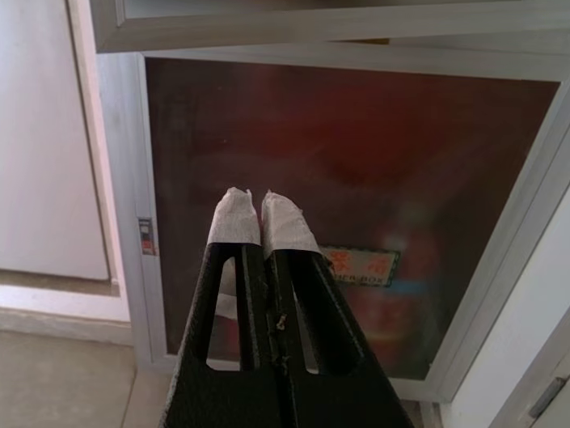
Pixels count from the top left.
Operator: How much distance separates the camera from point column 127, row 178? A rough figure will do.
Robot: 833 mm
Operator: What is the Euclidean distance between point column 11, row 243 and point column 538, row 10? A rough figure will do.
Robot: 1172 mm
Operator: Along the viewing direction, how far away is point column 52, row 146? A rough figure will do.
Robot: 1053 mm
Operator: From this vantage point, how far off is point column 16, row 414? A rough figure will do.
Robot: 1184 mm
